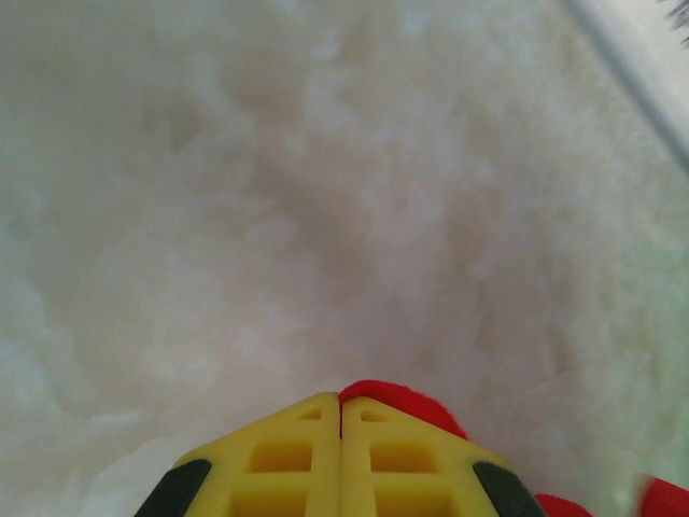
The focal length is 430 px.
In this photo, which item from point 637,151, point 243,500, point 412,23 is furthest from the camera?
point 637,151

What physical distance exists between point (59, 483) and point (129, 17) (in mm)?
152

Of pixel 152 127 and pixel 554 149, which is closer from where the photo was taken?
pixel 152 127

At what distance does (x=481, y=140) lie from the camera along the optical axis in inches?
9.87

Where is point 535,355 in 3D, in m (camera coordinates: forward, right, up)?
(0.271, 0.128, -0.060)

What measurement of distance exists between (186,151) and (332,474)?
128 millimetres

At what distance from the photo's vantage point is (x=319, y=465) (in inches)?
2.49

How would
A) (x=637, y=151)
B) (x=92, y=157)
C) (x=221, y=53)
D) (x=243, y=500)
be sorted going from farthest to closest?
(x=637, y=151)
(x=221, y=53)
(x=92, y=157)
(x=243, y=500)

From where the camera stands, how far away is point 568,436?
28.9cm

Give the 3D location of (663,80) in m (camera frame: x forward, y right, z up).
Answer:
(0.399, 0.311, 0.173)

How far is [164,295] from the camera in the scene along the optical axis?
146 millimetres

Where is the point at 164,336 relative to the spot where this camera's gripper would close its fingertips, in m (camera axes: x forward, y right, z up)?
(0.051, -0.060, 0.009)

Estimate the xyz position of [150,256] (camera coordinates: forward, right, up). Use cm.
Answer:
(14.4, -6.4, 0.2)

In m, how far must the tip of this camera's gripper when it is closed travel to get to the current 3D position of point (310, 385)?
0.086

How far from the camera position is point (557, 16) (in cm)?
31.0

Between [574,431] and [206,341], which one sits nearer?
[206,341]

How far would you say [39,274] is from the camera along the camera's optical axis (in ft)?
0.414

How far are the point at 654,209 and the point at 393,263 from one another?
13.09 inches

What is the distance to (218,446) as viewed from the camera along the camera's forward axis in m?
0.069

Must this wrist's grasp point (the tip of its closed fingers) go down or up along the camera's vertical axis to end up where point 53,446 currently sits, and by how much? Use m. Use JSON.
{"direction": "down", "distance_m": 0.021}

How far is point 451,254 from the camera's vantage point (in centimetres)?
23.0

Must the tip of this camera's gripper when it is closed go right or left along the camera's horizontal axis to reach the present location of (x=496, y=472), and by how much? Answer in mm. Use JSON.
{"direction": "right", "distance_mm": 23}

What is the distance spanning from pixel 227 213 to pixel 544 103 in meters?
0.246

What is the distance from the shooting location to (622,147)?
362 mm

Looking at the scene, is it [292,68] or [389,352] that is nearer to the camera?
[292,68]

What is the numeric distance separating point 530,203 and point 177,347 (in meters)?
0.233

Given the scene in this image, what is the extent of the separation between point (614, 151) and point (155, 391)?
38.6cm
